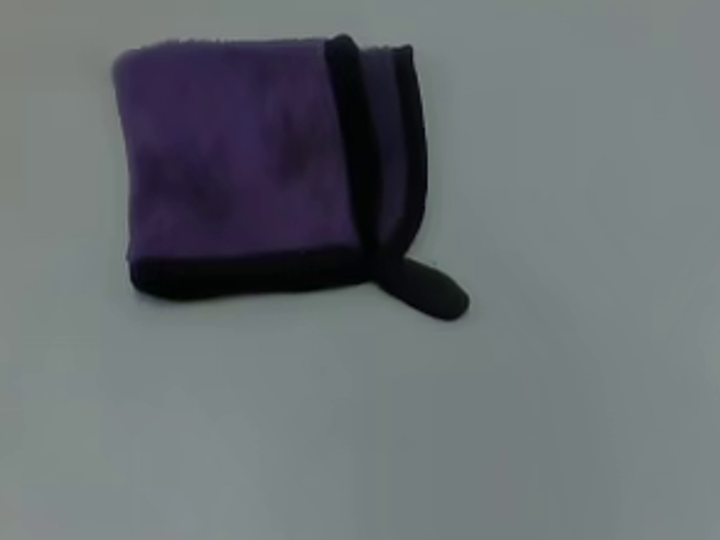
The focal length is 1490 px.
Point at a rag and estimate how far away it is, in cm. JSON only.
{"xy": [269, 170], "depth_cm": 58.0}
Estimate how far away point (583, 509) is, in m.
0.525
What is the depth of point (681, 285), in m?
0.570
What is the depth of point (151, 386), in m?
0.546
